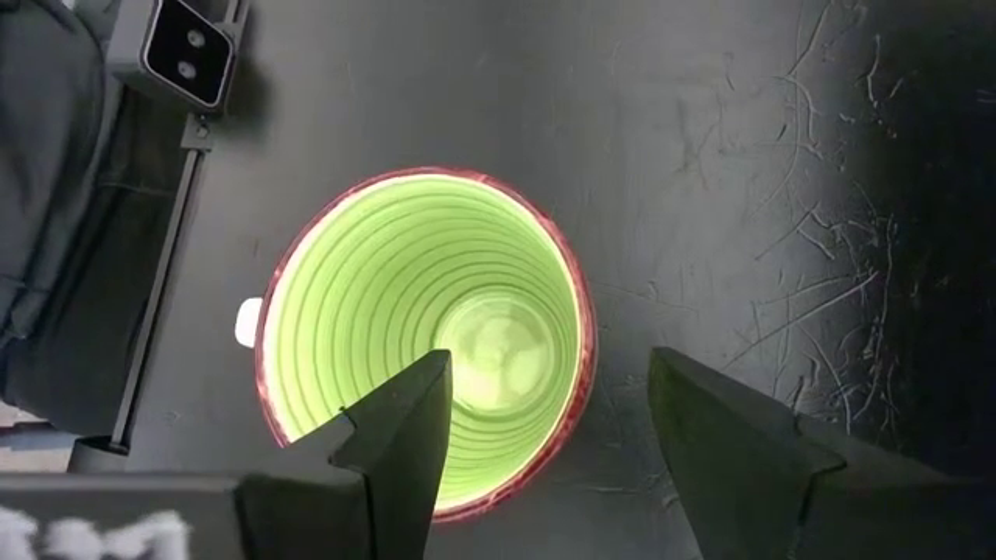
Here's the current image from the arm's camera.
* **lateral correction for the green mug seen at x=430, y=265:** Left
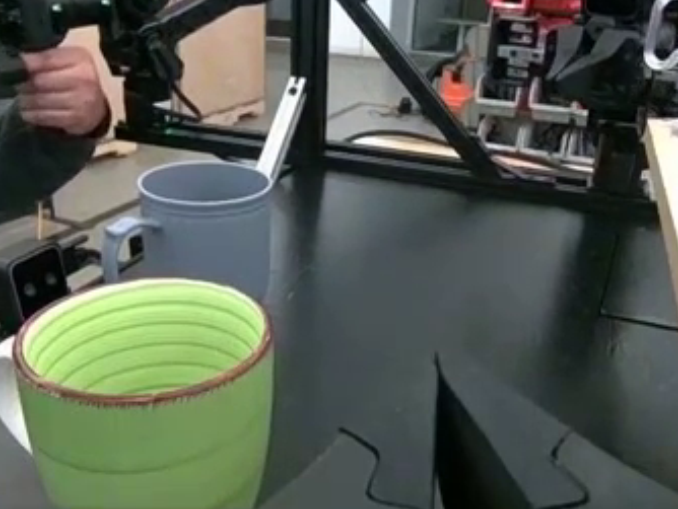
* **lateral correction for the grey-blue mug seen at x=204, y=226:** Left
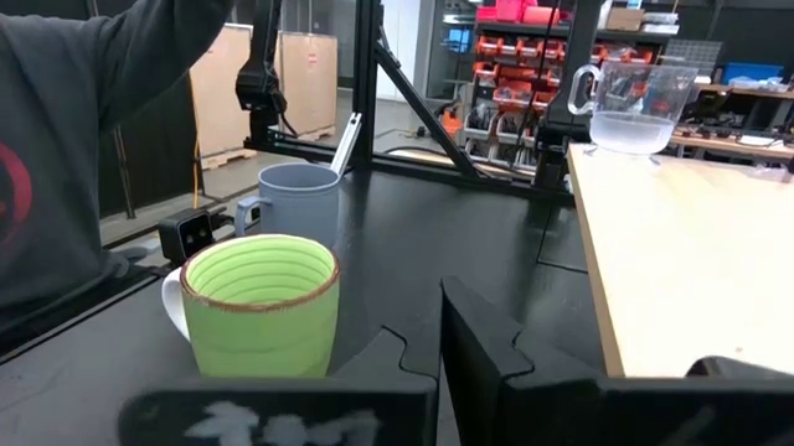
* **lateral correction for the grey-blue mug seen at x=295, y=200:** Left
